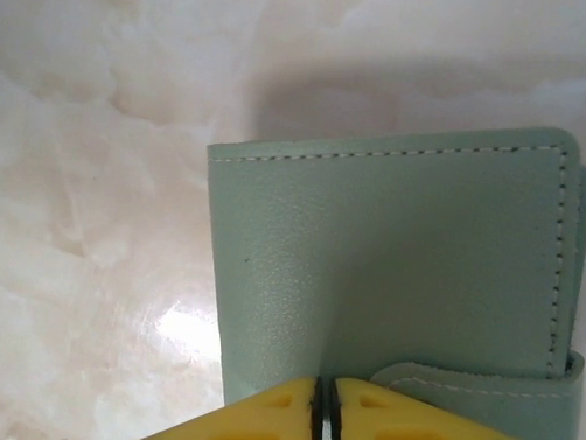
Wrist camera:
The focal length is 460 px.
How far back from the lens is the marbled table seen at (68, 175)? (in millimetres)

Looks like 130 mm.

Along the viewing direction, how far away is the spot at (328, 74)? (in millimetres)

It's 104 mm away.

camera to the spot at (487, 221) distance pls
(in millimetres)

About 79 mm.

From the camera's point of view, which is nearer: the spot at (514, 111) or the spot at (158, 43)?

The spot at (514, 111), by the look of it.

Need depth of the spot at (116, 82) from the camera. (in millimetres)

Roughly 120 mm.

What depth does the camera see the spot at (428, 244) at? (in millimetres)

The depth is 82 mm.

